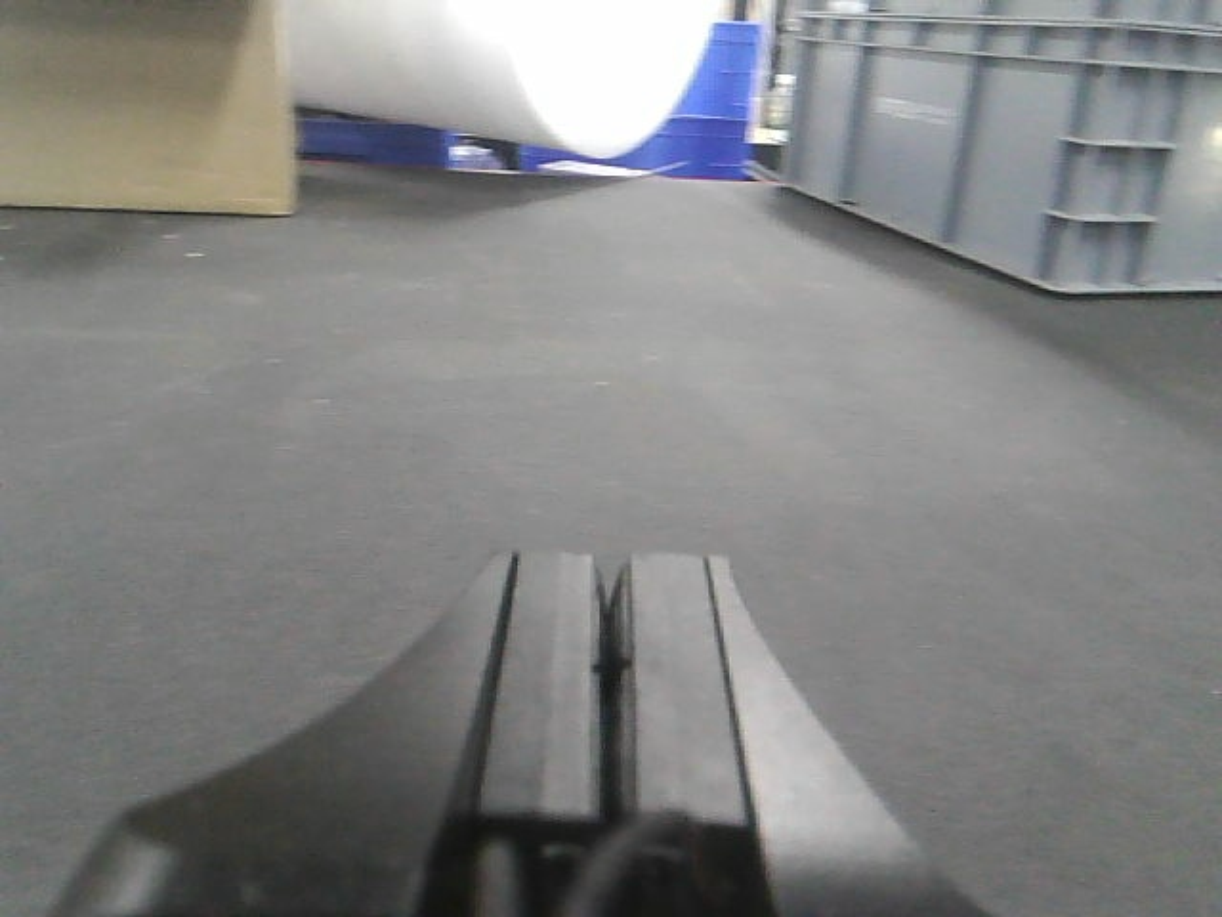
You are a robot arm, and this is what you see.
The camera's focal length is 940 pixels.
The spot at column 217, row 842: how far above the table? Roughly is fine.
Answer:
around 164 millimeters
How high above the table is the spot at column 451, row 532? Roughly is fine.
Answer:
around 0 millimeters
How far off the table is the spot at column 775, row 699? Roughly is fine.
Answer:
around 153 millimeters
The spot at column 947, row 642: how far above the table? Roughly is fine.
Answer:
around 0 millimeters
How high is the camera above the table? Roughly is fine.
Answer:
around 213 millimeters
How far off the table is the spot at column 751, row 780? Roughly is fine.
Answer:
around 156 millimeters
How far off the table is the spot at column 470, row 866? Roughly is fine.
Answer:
around 158 millimeters
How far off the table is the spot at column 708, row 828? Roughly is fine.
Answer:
around 158 millimeters
